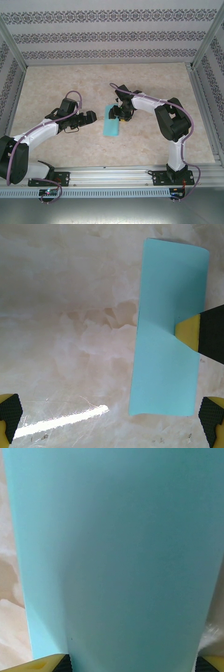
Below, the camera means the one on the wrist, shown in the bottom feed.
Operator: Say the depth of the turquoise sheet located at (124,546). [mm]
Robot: 79 millimetres, roughly.
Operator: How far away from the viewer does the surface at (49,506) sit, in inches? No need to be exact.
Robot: That's 3 inches.
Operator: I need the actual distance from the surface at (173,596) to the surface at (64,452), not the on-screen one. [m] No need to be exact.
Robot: Close to 0.06 metres.
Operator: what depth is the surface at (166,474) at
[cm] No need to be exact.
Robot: Looks like 7 centimetres.
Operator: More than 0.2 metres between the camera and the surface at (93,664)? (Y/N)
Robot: N
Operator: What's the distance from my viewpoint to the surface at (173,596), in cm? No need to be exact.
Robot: The depth is 8 centimetres.
